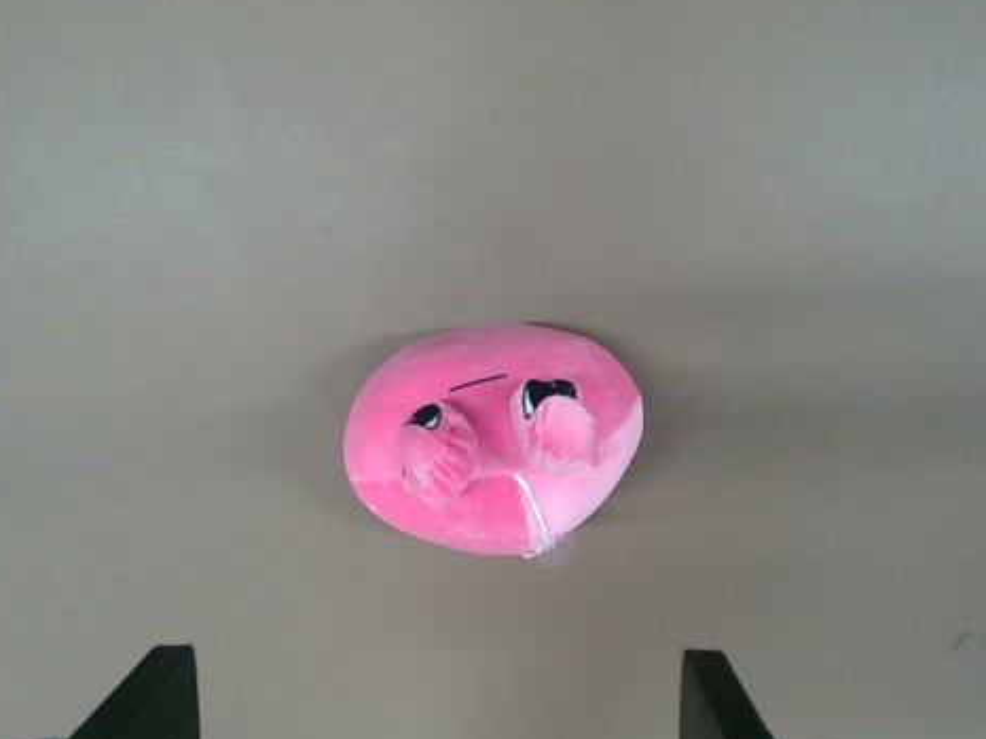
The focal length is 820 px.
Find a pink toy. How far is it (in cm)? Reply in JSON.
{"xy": [491, 437], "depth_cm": 44.8}
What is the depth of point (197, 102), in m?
0.552
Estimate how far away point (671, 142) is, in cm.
56.2
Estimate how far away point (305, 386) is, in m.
0.591
